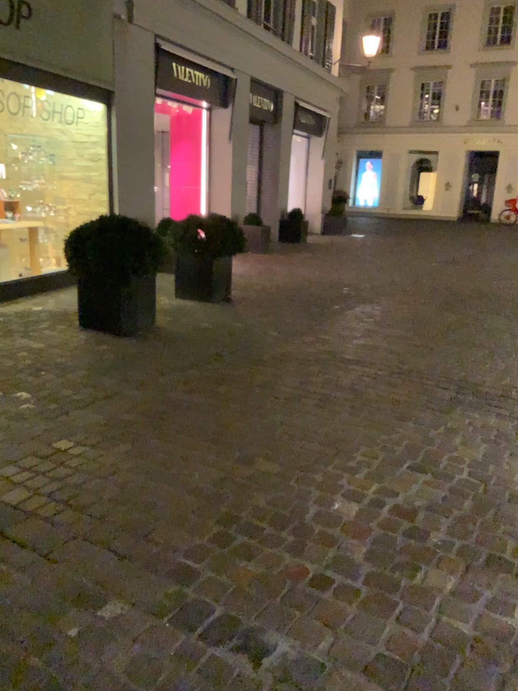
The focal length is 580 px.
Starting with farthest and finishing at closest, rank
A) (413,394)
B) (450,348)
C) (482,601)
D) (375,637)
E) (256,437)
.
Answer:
1. (450,348)
2. (413,394)
3. (256,437)
4. (482,601)
5. (375,637)

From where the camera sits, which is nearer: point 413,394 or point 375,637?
point 375,637

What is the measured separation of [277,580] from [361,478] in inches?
33.6

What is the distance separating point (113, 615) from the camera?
1843 mm

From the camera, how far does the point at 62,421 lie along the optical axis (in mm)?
3301

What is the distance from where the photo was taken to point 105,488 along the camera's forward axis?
8.49 feet

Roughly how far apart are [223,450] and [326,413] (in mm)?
795

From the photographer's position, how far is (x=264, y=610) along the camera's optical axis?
6.18 feet

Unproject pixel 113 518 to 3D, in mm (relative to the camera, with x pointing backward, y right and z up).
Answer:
(-2359, -592, -738)

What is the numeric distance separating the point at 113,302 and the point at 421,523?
3.31 meters

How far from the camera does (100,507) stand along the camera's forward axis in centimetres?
244

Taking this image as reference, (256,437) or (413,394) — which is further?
(413,394)

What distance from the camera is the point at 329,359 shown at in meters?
4.51

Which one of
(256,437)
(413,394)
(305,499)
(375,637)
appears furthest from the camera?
(413,394)

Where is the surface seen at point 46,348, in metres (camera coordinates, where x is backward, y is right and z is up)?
(-4.53, -1.67, -0.08)

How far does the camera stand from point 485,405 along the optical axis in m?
3.68

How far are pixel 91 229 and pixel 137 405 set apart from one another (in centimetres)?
204

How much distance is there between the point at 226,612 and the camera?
1865 mm

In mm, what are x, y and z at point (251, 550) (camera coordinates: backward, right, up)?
(-2176, -26, -803)

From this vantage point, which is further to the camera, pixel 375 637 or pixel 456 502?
pixel 456 502

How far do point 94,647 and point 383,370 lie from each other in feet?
9.88

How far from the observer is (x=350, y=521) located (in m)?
2.39

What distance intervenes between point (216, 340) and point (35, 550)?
116 inches
